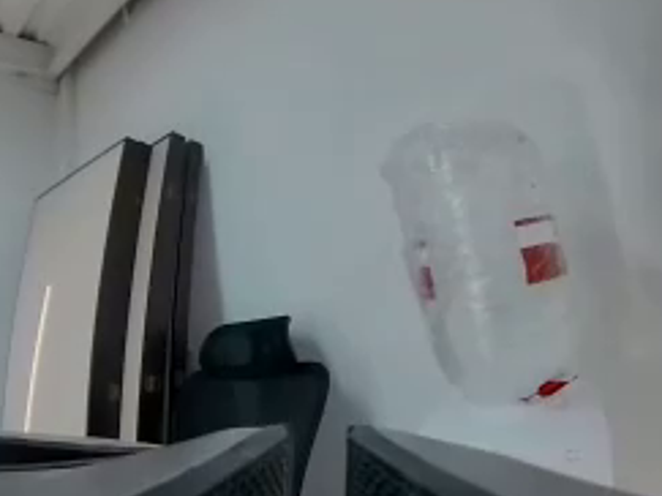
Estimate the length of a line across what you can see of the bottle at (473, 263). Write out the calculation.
Physical span ~ 24.9 cm
Opposite edges: (413, 280), (563, 240)
Apparent span = sqrt((563 - 413)**2 + (280 - 240)**2) = 155 px
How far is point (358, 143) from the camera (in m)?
1.200
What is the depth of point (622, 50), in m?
0.800
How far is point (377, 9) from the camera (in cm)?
117.3
